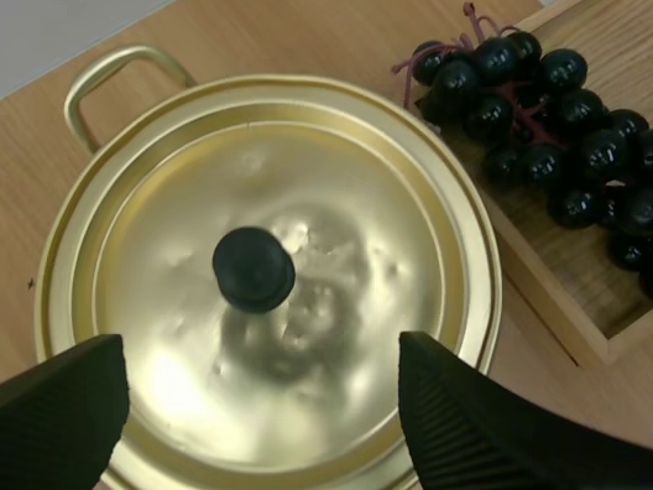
Checking: how far is the black knob @ 254,269 from my camera right now in millimetres? Leave out the unit.
149

Identify the one closer to the camera: pixel 43,270 or pixel 19,113.
pixel 43,270

Tell me how far it is between pixel 586,329 and the black knob @ 254,269. Measure in millimetres. Leave out the unit.
156

Answer this for the image: pixel 586,329 closer to the camera than pixel 215,36? (yes/no)
Yes.

